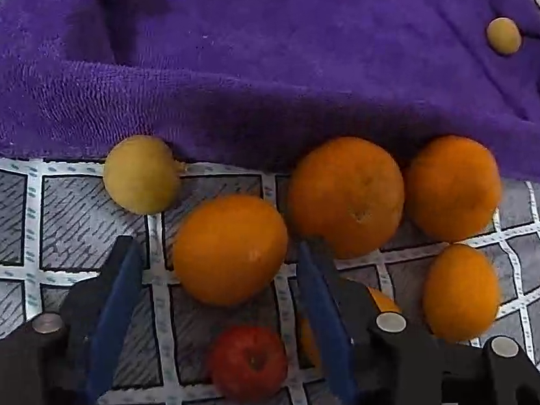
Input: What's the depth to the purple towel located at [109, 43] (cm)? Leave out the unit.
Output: 14.1
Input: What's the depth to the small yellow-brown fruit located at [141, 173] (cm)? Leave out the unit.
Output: 11.9
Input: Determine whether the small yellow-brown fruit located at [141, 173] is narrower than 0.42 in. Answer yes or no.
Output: no
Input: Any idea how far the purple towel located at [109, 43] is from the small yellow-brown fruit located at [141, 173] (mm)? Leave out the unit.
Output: 53
